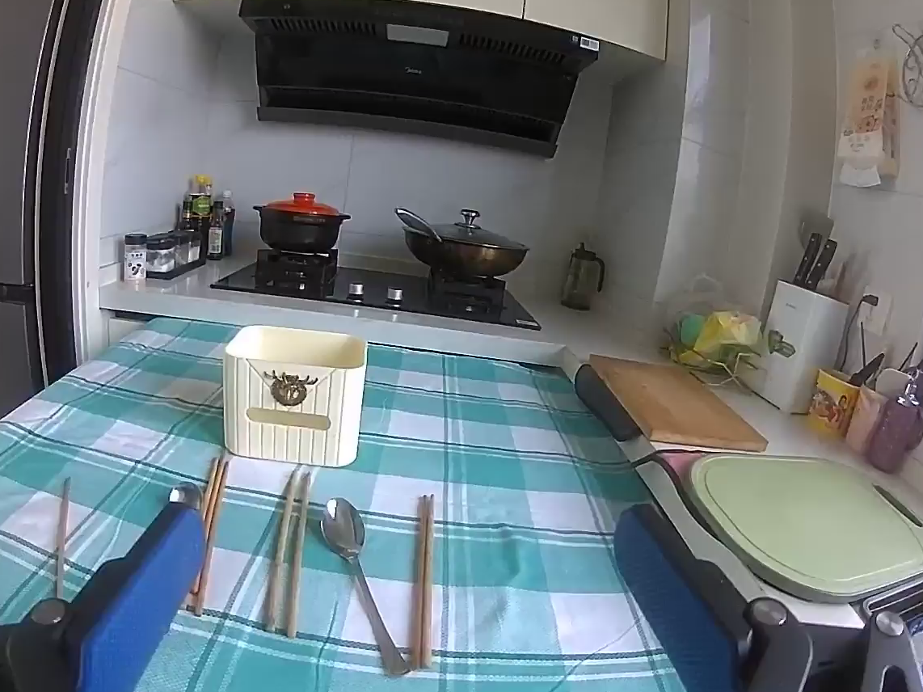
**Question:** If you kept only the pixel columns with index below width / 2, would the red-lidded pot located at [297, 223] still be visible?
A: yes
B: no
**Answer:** A

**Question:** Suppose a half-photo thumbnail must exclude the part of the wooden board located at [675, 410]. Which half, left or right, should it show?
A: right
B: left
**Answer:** B

